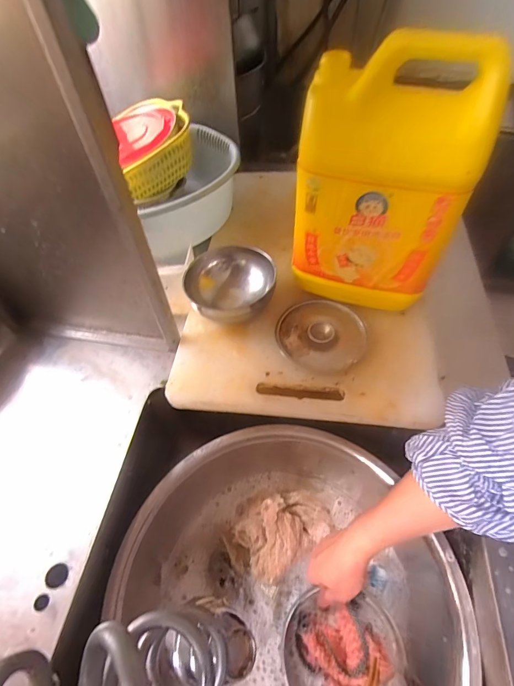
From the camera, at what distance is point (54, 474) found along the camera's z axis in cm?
42.9

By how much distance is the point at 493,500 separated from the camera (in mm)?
298

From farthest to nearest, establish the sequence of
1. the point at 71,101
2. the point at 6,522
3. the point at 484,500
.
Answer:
the point at 6,522
the point at 484,500
the point at 71,101

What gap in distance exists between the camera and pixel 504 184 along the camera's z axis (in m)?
1.069

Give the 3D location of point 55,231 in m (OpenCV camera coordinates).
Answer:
(-0.222, -0.123, 0.391)

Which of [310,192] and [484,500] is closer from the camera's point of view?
[484,500]

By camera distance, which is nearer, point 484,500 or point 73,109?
point 73,109

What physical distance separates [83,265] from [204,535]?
41.0 centimetres

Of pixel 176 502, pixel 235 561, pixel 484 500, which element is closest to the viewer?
pixel 484 500

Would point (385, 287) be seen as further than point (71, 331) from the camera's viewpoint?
No

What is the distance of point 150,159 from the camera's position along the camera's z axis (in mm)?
546

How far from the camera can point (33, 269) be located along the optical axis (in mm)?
456

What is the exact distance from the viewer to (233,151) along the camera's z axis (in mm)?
599

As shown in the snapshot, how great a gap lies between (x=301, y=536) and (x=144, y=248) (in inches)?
16.81

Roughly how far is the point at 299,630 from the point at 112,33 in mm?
1453

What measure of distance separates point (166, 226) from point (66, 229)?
17.1cm

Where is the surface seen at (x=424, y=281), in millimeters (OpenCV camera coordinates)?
(208, -76, 439)

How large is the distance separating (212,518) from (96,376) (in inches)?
10.65

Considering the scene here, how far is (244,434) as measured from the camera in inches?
19.50

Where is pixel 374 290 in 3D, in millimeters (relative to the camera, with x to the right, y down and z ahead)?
(156, -70, 469)

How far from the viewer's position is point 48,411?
1.567ft

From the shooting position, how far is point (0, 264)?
0.456 m

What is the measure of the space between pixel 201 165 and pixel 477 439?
663 millimetres
